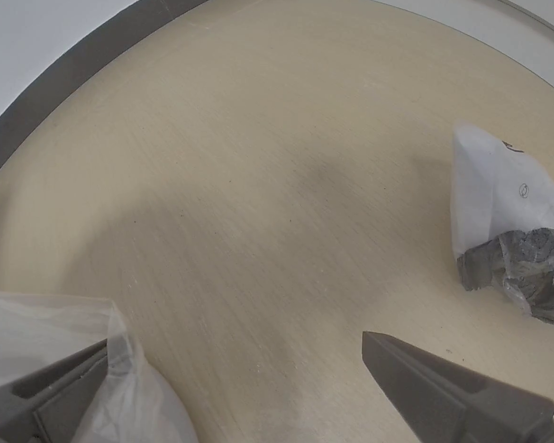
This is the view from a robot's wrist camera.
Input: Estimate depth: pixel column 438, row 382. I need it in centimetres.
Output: About 5.4 centimetres
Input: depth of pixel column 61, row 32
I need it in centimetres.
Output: About 33.8 centimetres
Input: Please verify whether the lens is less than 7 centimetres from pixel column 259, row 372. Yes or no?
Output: No
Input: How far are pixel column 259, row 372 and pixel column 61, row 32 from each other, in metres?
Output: About 0.750 metres
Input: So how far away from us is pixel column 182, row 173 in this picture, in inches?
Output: About 10.0 inches
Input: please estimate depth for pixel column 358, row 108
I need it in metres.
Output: About 0.252 metres
